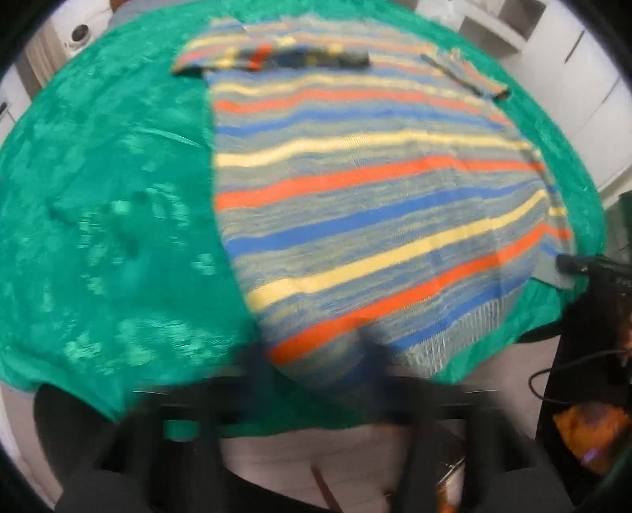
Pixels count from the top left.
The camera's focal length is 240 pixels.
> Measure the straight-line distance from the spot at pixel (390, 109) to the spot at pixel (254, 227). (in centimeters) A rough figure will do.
Approximately 15 centimeters.
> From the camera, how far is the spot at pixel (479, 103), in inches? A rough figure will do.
The depth is 8 inches.
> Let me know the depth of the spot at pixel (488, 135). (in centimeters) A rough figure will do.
Around 18 centimeters.
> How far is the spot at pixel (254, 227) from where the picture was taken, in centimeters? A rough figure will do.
Roughly 12 centimeters.
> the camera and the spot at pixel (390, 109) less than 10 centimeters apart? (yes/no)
No
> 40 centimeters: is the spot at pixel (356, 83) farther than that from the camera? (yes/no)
No
